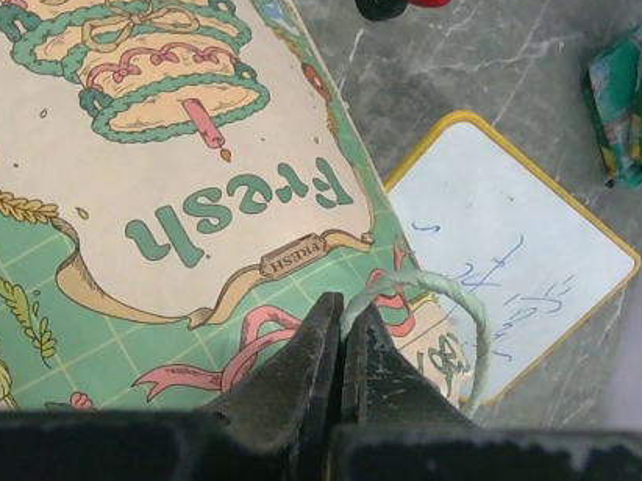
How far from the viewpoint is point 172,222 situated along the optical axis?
0.682 feet

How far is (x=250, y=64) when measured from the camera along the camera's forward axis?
0.251 metres

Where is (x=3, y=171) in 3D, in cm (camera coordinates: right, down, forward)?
(-10.0, -2.2, 20.3)

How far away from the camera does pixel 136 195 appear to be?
20.8 cm

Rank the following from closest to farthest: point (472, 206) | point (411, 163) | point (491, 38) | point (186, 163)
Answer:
1. point (186, 163)
2. point (411, 163)
3. point (472, 206)
4. point (491, 38)

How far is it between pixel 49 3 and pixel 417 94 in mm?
352

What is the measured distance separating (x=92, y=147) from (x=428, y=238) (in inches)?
10.21

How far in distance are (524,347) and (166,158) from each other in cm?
43.7

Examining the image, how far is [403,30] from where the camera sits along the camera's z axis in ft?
1.661

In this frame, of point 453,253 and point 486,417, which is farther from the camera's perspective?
point 486,417

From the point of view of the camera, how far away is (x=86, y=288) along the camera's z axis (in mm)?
198

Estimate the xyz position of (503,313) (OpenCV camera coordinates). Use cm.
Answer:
(15.5, 6.2, 50.8)

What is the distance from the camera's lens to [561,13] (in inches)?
25.15

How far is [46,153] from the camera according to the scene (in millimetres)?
206

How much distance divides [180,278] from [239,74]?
0.090m

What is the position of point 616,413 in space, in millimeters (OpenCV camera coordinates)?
(430, 252, 855)

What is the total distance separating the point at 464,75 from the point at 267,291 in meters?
0.417

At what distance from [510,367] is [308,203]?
0.408 meters

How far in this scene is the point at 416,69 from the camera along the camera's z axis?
0.521 m

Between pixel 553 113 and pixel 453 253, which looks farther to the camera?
pixel 553 113

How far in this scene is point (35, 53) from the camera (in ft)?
0.711

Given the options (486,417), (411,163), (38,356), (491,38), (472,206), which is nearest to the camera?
(38,356)

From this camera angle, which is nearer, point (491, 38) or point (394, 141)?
point (394, 141)
